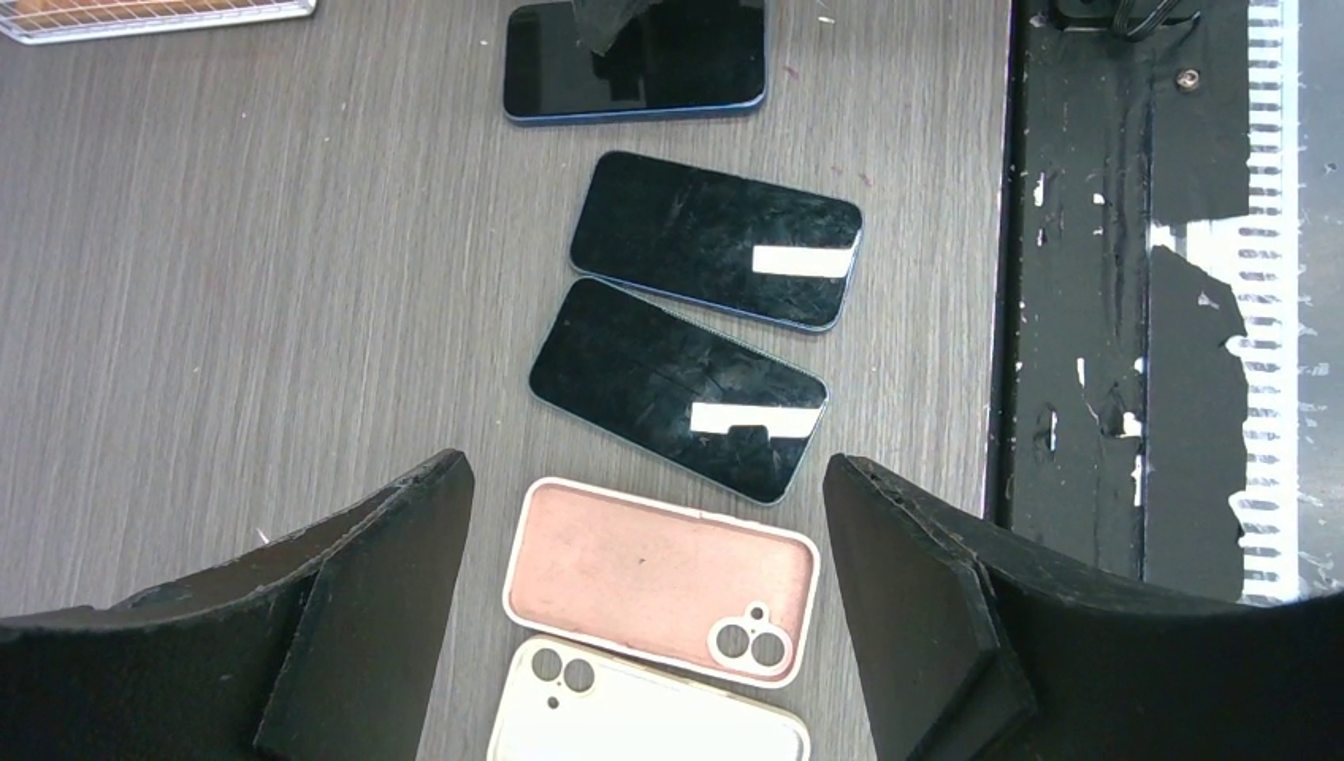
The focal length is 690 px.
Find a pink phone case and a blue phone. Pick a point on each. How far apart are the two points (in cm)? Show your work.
Pink phone case: pixel (674, 585), depth ≈ 34.5 cm
Blue phone: pixel (679, 67), depth ≈ 37.4 cm
Offset in the image plane ≈ 27.5 cm
Depth offset = 37.4 - 34.5 = 2.9 cm
Straight-line distance = √(offset in the image plane² + depth offset²) = √(27.5² + 2.9²) = 27.7 cm
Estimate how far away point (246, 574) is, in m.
0.08
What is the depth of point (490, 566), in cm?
36.0
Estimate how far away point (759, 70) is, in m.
0.37
